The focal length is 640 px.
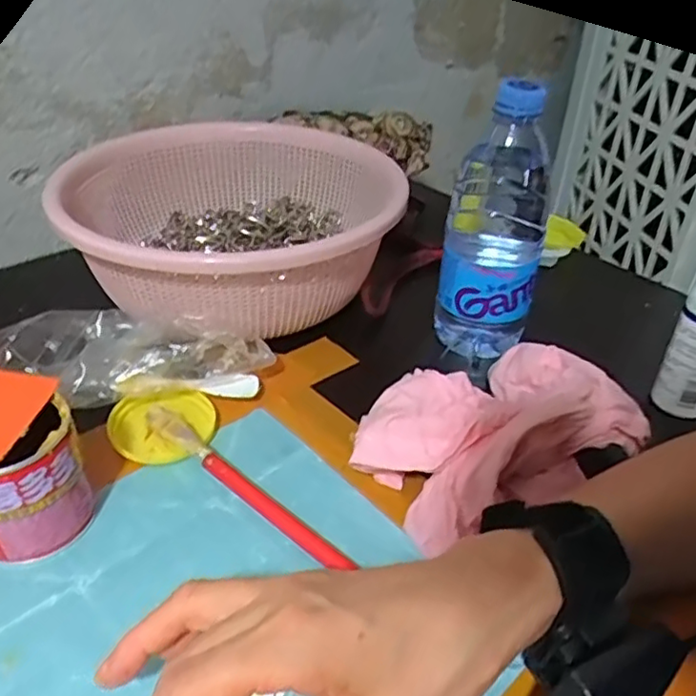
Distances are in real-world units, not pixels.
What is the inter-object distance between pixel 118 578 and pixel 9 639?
0.054 meters

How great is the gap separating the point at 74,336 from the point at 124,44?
0.298 m

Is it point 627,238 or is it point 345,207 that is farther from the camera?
point 627,238

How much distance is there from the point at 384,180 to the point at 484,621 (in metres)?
0.413

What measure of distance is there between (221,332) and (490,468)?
8.81 inches

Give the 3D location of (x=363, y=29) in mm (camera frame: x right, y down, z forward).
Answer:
(20, -411, 822)

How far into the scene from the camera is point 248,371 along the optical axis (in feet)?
1.482

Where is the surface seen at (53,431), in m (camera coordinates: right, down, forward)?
(-0.148, 0.042, 0.320)

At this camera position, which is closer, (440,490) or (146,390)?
(440,490)

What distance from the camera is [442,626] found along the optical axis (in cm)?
22.5

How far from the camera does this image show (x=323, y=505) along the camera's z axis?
0.379 metres

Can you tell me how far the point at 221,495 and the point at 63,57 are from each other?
1.394ft

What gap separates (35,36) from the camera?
1.762 ft

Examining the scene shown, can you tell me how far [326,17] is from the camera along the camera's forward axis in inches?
29.03

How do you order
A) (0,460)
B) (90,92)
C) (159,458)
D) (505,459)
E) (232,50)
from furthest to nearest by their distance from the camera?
(232,50), (90,92), (159,458), (505,459), (0,460)

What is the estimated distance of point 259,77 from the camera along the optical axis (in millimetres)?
691

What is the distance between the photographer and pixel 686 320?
0.419 m

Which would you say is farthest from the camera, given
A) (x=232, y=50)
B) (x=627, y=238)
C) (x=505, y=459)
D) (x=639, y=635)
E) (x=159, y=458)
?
(x=627, y=238)

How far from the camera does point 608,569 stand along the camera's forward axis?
0.263 m

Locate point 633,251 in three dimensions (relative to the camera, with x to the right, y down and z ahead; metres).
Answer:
(0.353, -0.120, 0.788)

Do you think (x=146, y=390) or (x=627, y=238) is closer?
(x=146, y=390)

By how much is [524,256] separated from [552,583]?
0.304m

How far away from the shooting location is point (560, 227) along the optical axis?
655mm
